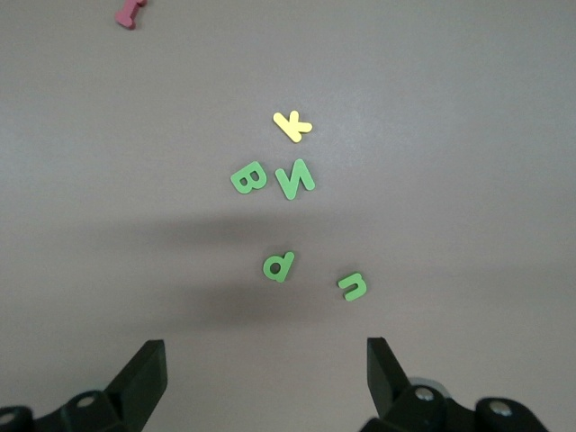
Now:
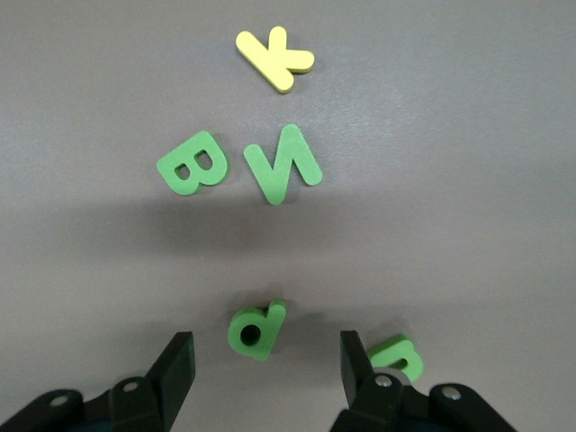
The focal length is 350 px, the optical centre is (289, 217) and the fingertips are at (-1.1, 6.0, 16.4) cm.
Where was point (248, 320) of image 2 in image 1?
[274, 259]
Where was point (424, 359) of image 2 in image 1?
[368, 285]
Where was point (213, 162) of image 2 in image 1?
[259, 177]
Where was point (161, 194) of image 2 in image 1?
[231, 193]
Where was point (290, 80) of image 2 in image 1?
[299, 137]
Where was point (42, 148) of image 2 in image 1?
[170, 168]
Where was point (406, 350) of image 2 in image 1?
[357, 279]
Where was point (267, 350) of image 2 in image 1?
[283, 277]
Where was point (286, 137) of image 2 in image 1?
[297, 165]
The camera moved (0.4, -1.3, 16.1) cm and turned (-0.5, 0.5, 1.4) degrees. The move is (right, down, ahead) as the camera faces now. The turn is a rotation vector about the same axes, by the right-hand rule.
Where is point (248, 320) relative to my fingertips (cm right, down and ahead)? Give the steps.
Match in image 1: (274, 259)
Lens distortion: small
Without the rotation = (274, 259) rotated by (0.5, -0.5, -1.4) degrees = (272, 256)
Parallax in y = 256 - 320 = -64 px
Pixels from centre = 256 - 217 = 39 px
Depth = (focal length × move down - pixels from centre × move ahead) / parallax = (350 × (-1.3) - 39 × 16.1) / (-64) = (-455 - 627.9) / (-64) = -1082.9 / (-64) = 16.9 cm
Right of the camera = (x - centre x) × depth / focal length = (248 - 289) × 16.9 / 350 = -2.0 cm
Down from the camera = (y - centre y) × depth / focal length = (320 - 217) × 16.9 / 350 = 5.0 cm
From the fingertips = (right, down, depth) - fingertips = (-2.0, 5.0, 16.9) - (-1.1, 6.0, 16.4) = (-0.9, -1.0, 0.5) cm
Between the fingers? maybe
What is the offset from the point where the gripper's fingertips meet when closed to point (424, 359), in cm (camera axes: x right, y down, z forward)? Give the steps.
Match in image 1: (368, 285)
Lens distortion: small
Without the rotation = (368, 285) rotated by (0.5, -0.5, -1.4) degrees = (366, 280)
Parallax in y = 280 - 359 = -79 px
Pixels from centre = 280 - 217 = 63 px
Depth = (focal length × move down - pixels from centre × move ahead) / parallax = (350 × (-1.3) - 63 × 16.1) / (-79) = (-455 - 1014.3) / (-79) = -1469.3 / (-79) = 18.6 cm
Right of the camera = (x - centre x) × depth / focal length = (424 - 289) × 18.6 / 350 = 7.2 cm
Down from the camera = (y - centre y) × depth / focal length = (359 - 217) × 18.6 / 350 = 7.5 cm
From the fingertips = (right, down, depth) - fingertips = (7.2, 7.5, 18.6) - (-1.1, 6.0, 16.4) = (8.3, 1.5, 2.2) cm
Between the fingers? no
